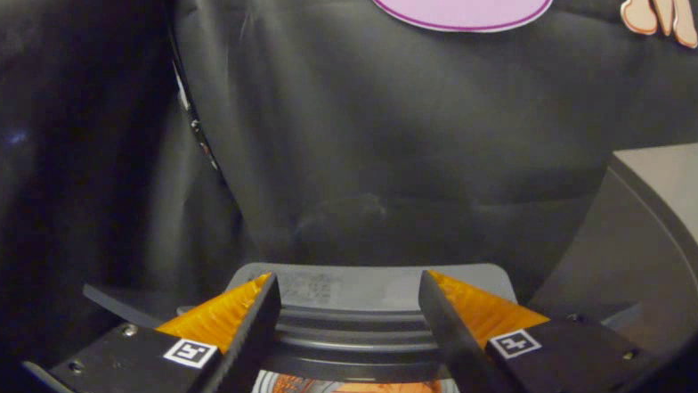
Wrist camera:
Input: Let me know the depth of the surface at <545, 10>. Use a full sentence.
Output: The camera is separated from the surface at <545, 10> by 169 millimeters.
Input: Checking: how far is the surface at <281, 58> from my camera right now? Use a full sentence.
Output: The estimated depth of the surface at <281, 58> from the camera is 257 millimeters.
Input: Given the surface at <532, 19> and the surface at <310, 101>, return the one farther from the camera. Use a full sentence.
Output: Of the surface at <532, 19> and the surface at <310, 101>, the one sitting further away is the surface at <310, 101>.
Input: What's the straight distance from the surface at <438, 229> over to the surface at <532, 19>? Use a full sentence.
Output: From the surface at <438, 229> to the surface at <532, 19> it is 307 millimeters.
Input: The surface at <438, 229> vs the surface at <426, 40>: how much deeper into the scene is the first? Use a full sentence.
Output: The surface at <438, 229> is more remote from the camera than the surface at <426, 40> by 147 millimeters.
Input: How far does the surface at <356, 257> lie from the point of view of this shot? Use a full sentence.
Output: The depth of the surface at <356, 257> is 416 millimeters.
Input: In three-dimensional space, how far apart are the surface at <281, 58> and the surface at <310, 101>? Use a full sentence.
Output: The distance separating the surface at <281, 58> and the surface at <310, 101> is roughly 60 millimeters.
